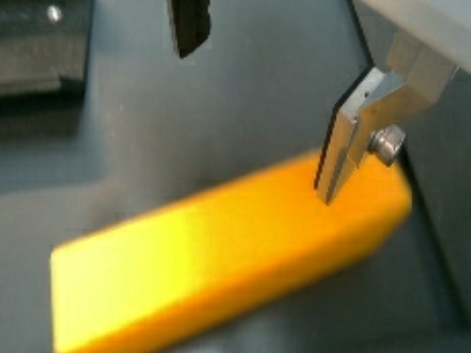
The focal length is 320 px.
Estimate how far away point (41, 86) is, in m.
0.172
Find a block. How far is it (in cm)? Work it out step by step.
Pixel: (125, 292)
Endpoints: (54, 320), (407, 187)
Size in pixels = √((407 − 54)² + (320 − 187)²) = 377 px
Actual size ≈ 14.9 cm
Depth = focal length × actual size / size in pixels = 320 × 14.9 / 377 = 12.6 cm
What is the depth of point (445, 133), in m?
0.185
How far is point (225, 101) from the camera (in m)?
0.220
